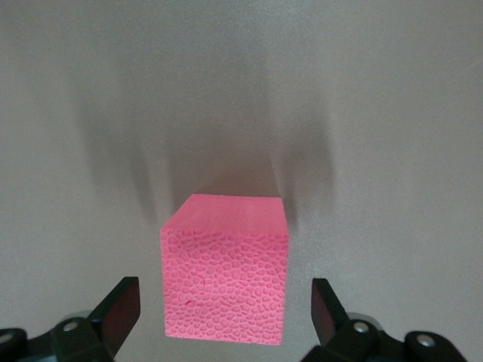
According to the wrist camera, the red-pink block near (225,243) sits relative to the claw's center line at 38 mm up.
